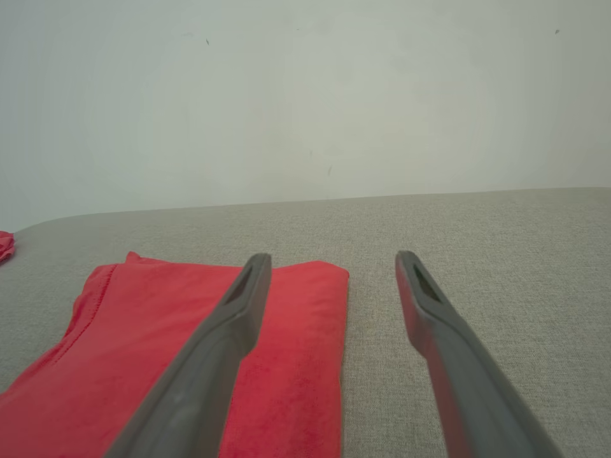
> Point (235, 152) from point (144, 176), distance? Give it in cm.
23.0 cm
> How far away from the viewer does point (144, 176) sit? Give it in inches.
29.1 in
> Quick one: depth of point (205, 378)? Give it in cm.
6.8 cm
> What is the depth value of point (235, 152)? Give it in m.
0.660 m
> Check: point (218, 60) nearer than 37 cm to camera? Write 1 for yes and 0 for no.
0
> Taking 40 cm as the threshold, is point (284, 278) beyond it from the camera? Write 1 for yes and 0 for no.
0
